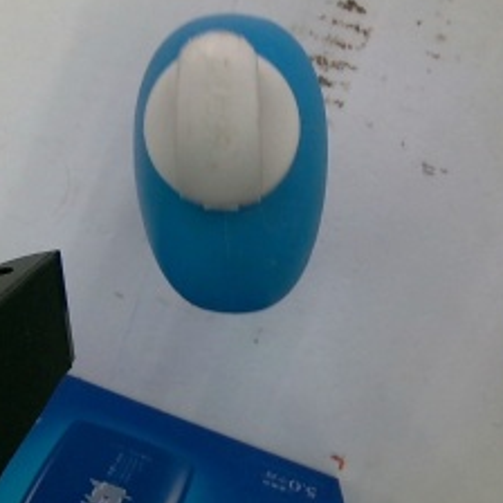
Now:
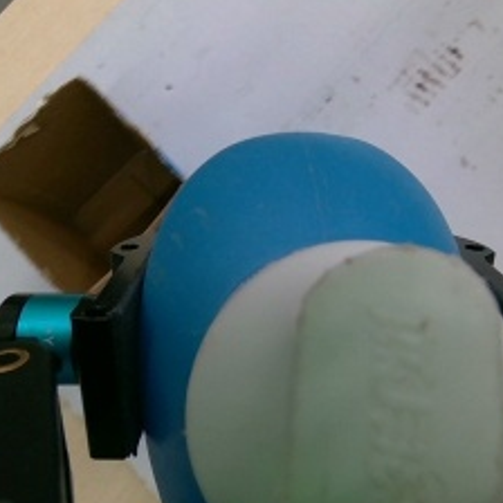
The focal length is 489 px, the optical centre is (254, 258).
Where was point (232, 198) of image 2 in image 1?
moved
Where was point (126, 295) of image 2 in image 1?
on the gripper
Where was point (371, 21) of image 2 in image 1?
[207, 10]
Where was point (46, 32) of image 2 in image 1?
out of view
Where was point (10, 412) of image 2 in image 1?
on the gripper
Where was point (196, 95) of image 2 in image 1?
[6, 231]
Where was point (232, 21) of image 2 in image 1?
[5, 99]
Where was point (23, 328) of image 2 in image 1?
on the gripper
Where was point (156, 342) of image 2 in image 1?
on the gripper
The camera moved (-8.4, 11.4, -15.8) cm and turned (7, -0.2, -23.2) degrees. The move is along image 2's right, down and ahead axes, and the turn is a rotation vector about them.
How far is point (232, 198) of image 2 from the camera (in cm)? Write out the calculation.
In image 1: it moved, so can't triangulate
Depth ≈ 8.7 cm
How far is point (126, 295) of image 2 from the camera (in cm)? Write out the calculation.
In image 1: it moves with the camera, so can't triangulate
Depth ≈ 8.8 cm
